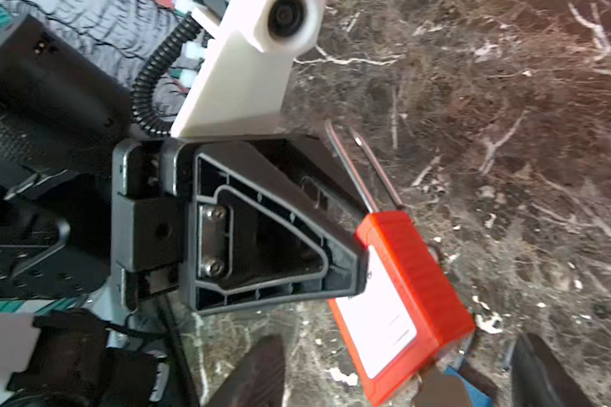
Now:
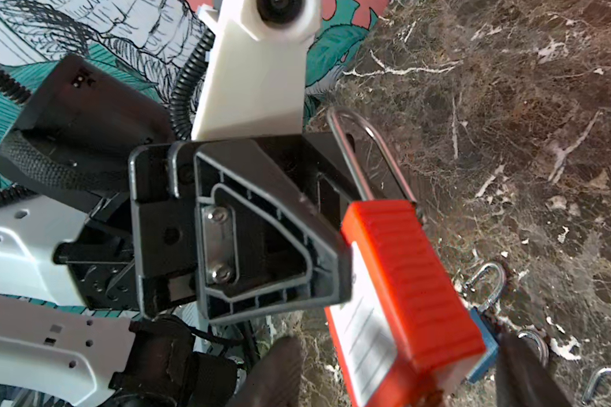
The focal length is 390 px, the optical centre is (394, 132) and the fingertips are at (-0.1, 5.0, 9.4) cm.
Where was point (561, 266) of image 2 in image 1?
[488, 249]
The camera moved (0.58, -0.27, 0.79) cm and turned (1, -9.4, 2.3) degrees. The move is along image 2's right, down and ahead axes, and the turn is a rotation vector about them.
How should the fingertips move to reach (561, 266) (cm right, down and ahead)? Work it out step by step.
In image 1: (488, 249)
Lens distortion: small
Without the rotation = (488, 249) rotated by (-1, 9.4, -2.3) degrees = (565, 258)
Parallax in y = 258 − 266 = -8 px, too small to triangulate
Depth by eye ≈ 29.2 cm
Right of the camera ≈ 12.6 cm
Down from the camera ≈ 9.4 cm
Offset = (right, down, depth) − fingertips = (12.6, 9.4, 29.2) − (-0.1, 5.0, 9.4) = (12.7, 4.4, 19.8) cm
If I closed now, would that point be between the fingertips? no
